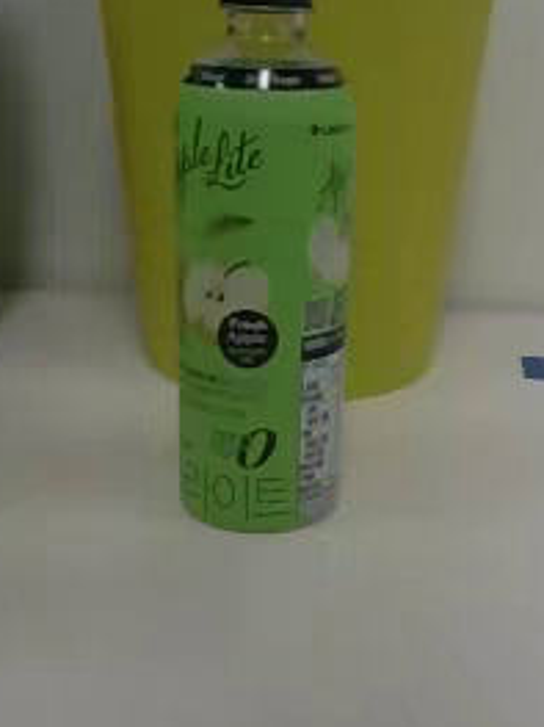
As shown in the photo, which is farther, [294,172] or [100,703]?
[294,172]

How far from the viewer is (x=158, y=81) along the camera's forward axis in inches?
19.78

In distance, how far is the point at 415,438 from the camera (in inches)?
19.89

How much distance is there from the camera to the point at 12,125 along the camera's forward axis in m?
0.690

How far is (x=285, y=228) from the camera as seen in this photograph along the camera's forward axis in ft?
1.213

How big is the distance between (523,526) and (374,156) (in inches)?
7.24

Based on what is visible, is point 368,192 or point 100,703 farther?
point 368,192

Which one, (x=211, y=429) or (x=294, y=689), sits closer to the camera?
(x=294, y=689)

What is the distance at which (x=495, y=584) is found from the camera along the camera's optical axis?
1.252ft

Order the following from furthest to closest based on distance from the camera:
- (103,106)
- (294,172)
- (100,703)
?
(103,106)
(294,172)
(100,703)

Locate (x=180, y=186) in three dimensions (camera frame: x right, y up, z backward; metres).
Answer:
(-0.031, 0.060, -0.380)

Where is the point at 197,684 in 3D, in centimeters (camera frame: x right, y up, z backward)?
(-2.3, -9.8, -32.6)

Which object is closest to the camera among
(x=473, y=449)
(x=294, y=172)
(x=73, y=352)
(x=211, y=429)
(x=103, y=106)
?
(x=294, y=172)

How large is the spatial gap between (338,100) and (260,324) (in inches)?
3.12

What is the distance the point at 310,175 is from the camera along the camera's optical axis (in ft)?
1.201

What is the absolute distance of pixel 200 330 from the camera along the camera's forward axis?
1.279 ft

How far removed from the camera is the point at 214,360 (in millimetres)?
390

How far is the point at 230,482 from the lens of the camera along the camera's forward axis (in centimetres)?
40.5

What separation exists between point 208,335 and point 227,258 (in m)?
0.030

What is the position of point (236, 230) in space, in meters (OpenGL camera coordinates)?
(-0.011, 0.044, -0.370)

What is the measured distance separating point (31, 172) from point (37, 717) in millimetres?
455

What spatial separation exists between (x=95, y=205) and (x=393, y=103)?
0.268 meters

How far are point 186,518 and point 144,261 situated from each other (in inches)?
6.89
